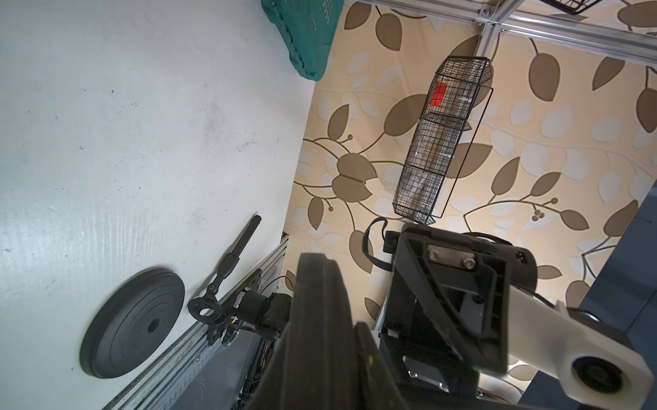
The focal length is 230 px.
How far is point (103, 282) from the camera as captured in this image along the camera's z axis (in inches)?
8.79

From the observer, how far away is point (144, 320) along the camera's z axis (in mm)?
262

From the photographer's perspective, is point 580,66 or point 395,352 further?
point 580,66

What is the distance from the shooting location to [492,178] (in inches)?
26.24

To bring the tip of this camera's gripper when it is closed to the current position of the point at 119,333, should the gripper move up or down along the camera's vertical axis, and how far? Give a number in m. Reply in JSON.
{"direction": "down", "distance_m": 0.075}

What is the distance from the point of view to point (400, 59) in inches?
25.93

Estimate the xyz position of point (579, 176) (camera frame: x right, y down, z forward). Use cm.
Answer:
(68.4, -7.4, 62.0)

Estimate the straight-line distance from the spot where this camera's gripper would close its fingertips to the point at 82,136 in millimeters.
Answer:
227

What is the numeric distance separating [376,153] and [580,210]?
58.2 centimetres

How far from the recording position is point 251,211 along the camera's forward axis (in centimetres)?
48.8

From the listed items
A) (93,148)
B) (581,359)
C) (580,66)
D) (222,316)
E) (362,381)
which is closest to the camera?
(362,381)

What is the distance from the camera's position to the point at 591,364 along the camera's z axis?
146 millimetres

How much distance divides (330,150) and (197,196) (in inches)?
19.74

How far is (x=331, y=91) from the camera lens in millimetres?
716

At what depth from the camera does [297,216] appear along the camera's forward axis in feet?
2.71

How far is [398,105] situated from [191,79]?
582mm

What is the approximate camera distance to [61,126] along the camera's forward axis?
0.531ft

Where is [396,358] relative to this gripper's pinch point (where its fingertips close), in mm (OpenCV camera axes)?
(48, 50, 65)

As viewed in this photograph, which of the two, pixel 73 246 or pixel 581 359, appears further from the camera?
pixel 73 246

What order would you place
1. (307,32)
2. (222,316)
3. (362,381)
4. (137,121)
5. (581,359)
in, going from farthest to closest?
(222,316) → (307,32) → (137,121) → (581,359) → (362,381)

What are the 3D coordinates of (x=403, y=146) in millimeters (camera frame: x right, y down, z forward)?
(232, -168, 703)

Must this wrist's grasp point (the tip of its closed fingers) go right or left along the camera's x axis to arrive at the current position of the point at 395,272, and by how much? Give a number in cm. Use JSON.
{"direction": "right", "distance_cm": 5.4}

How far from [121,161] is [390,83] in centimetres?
67.1

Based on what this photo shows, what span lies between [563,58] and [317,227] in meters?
0.80

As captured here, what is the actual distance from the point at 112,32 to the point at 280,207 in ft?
1.65

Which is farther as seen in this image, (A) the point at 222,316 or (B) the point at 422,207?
(B) the point at 422,207

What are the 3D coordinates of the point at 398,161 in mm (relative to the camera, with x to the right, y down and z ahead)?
(220, -128, 715)
